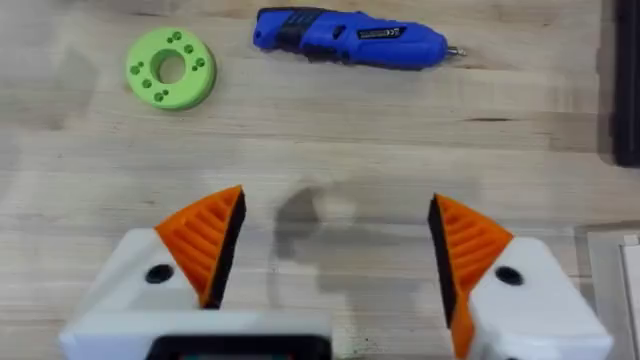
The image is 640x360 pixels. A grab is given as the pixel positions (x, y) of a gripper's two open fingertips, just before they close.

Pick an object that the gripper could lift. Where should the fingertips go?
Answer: [[175, 71], [208, 36]]

